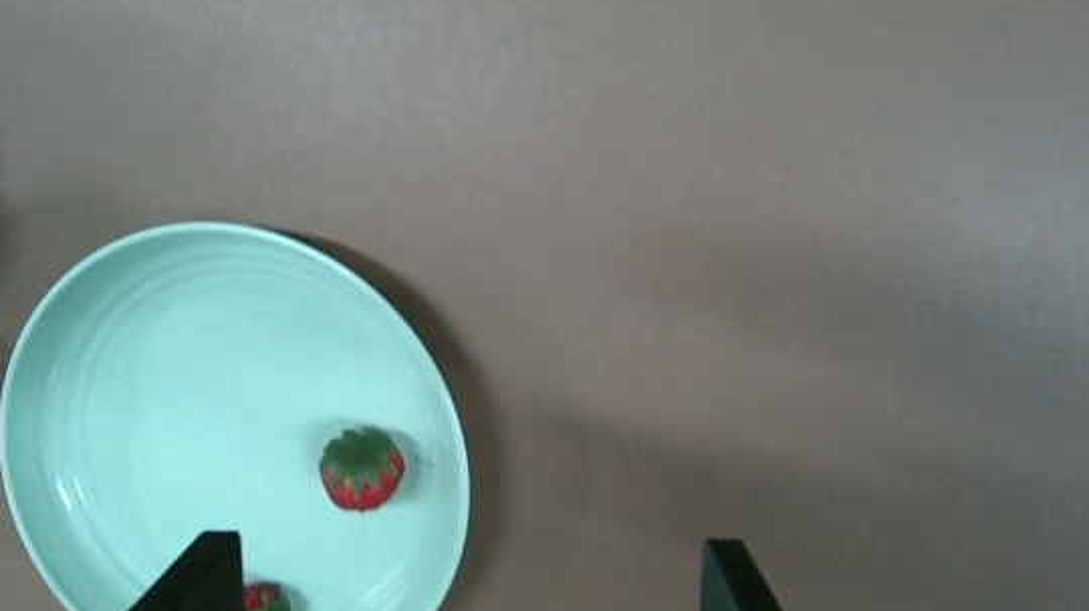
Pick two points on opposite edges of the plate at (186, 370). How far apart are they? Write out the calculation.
Actual size ≈ 19.7 cm
Edges: (20, 334), (452, 578)
Size in the image = √((452 − 20)² + (578 − 334)²) = 496 px
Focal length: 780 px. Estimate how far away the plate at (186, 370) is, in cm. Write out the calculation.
Distance = focal length × actual size / size in the image = 780 × 19.7 / 496 = 31.0 cm
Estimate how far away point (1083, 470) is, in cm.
28.6
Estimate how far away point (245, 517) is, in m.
0.335
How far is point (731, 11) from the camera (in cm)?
27.9
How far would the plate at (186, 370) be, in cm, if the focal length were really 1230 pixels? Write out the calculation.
Distance = focal length × actual size / size in the image = 1230 × 19.7 / 496 = 48.9 cm
